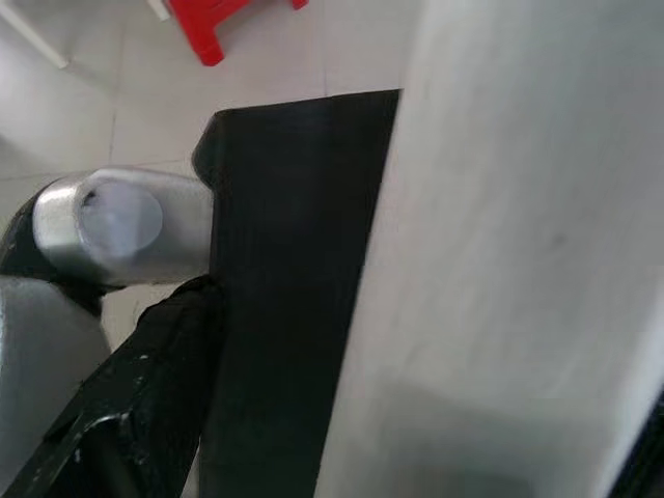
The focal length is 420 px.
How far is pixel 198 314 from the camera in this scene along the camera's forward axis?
3.27 inches

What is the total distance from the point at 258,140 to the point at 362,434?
14.9 cm

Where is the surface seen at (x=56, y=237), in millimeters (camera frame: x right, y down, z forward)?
(-172, -5, 261)

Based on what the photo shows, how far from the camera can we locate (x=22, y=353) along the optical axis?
8.36 inches

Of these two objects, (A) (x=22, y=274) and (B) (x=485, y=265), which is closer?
(B) (x=485, y=265)

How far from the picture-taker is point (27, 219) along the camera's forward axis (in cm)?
27.1

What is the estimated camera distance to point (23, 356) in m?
0.212

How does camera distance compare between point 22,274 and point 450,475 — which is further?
point 22,274

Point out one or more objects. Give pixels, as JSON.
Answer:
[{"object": "leg", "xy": [518, 260]}]

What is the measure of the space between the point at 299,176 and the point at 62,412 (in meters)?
0.134

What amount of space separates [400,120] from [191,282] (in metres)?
0.060

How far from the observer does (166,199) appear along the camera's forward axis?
289mm

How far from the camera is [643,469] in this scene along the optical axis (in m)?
0.061

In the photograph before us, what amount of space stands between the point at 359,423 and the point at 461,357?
0.070ft

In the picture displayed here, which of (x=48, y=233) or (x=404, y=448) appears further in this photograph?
(x=48, y=233)

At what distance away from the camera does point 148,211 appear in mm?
281

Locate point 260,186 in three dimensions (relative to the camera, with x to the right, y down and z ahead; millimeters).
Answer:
(-30, -26, 182)

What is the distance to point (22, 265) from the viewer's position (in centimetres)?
25.7
